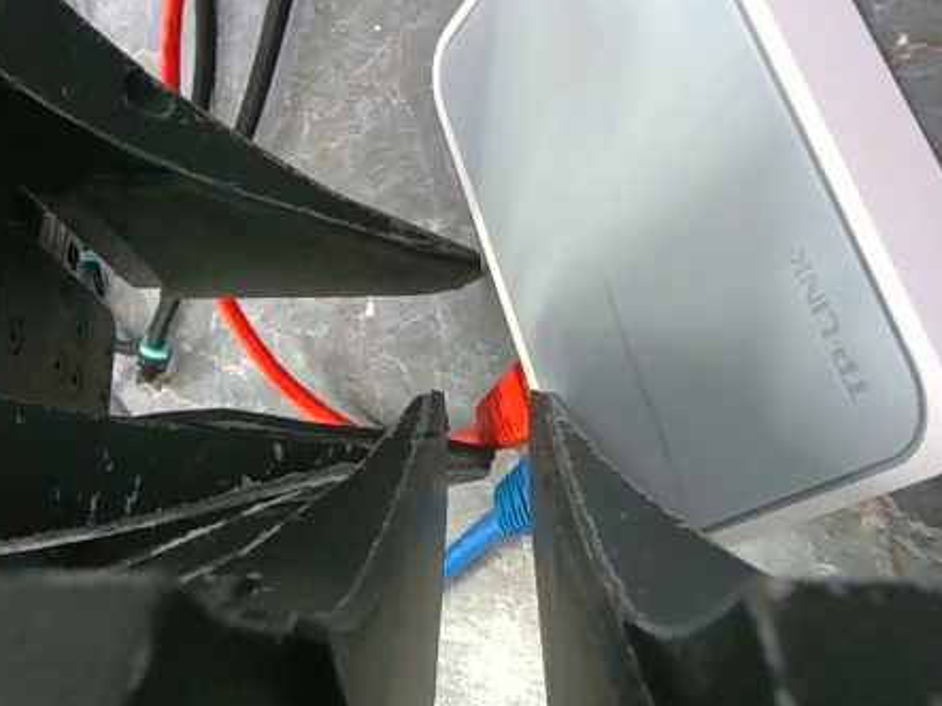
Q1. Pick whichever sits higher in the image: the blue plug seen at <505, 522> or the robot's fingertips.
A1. the robot's fingertips

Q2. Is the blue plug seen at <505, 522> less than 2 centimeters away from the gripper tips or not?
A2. nope

